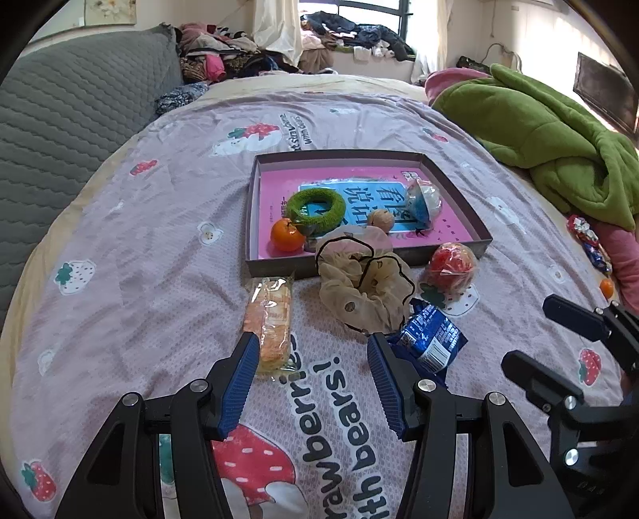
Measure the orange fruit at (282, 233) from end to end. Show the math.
True size: about 3.7 cm
Endpoints: (274, 223), (296, 249)
Size in pixels = sqrt((296 - 274)^2 + (249 - 223)^2) = 34 px
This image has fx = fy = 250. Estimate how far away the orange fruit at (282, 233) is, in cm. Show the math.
Distance = focal length * true size / size in pixels = 250 * 3.7 / 34 = 27.2 cm
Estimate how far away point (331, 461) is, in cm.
14.1
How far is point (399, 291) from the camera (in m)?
0.216
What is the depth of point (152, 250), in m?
0.262
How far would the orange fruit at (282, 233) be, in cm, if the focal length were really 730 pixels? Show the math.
Distance = focal length * true size / size in pixels = 730 * 3.7 / 34 = 79.4 cm
